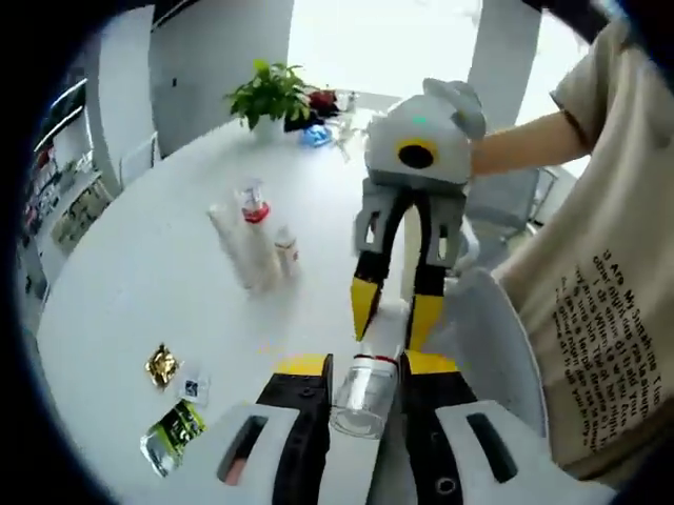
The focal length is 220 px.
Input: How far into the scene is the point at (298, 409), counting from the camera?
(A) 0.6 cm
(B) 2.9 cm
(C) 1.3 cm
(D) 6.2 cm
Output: D
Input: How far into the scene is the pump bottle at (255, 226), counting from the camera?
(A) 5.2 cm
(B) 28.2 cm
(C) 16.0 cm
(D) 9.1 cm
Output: B
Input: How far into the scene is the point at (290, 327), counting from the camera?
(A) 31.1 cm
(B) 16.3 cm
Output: A
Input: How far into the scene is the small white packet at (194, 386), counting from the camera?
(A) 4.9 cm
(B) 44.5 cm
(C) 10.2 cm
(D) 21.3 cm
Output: D
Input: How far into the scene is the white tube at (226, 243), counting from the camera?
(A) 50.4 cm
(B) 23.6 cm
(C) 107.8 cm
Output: B
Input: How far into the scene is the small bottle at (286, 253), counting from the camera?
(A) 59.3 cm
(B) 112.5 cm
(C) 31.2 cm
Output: C
